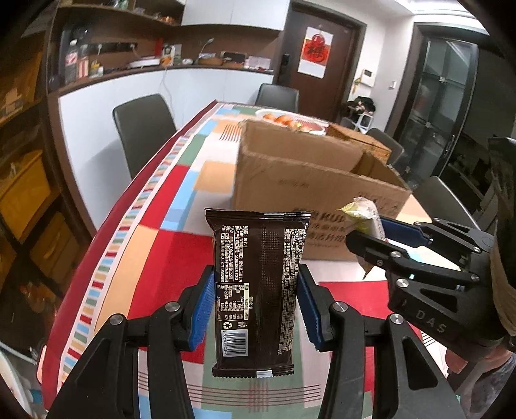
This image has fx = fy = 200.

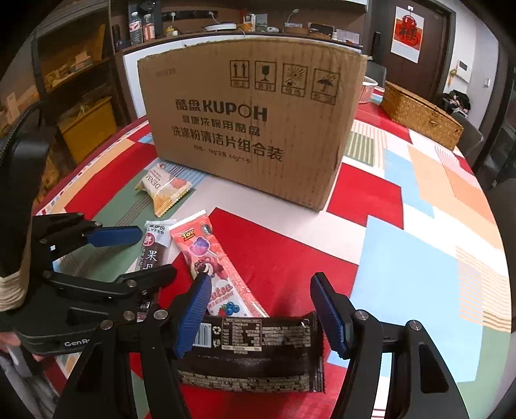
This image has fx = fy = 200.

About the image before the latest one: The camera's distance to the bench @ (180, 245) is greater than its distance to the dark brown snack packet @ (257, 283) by 170 millimeters.
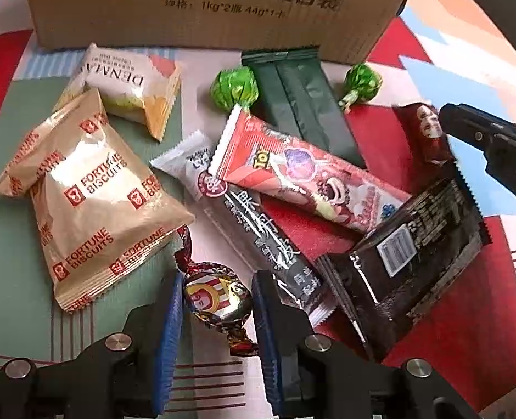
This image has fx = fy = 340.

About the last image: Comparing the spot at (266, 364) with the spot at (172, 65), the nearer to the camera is the spot at (266, 364).
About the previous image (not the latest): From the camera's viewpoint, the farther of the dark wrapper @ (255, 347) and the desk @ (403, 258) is the desk.
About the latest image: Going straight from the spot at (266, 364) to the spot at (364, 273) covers 71 millimeters.
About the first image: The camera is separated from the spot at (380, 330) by 60 millimeters.
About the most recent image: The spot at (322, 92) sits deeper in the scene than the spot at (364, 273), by 47 millimeters.
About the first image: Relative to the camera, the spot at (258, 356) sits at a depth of 99 millimeters.
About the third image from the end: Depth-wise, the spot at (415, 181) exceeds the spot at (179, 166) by 929 millimeters.
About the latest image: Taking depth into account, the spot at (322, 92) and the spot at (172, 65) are 87 millimeters apart.
